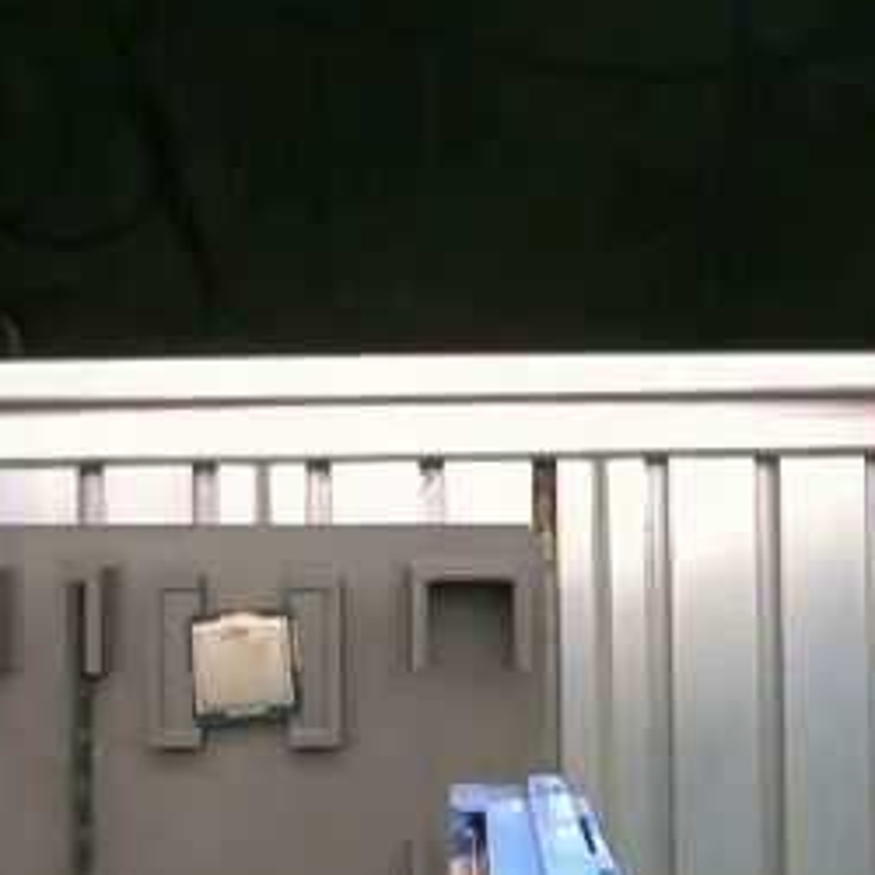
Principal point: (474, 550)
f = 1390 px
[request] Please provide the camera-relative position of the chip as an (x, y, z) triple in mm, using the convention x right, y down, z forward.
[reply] -78, 38, 467
